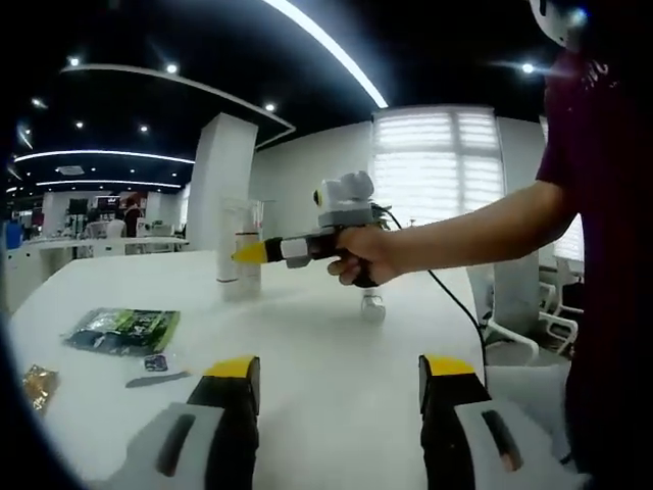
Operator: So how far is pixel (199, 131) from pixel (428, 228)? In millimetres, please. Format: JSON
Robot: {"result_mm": 4312}
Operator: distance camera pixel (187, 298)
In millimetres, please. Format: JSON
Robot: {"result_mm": 283}
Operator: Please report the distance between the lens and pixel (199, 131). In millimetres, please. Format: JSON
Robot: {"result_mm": 2848}
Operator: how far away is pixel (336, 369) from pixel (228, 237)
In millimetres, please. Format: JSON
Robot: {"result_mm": 245}
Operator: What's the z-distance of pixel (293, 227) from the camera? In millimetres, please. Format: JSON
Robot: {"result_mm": 3164}
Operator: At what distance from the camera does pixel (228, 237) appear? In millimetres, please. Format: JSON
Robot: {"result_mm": 297}
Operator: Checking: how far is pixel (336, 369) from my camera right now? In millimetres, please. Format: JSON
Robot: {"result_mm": 162}
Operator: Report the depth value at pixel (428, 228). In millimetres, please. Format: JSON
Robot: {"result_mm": 251}
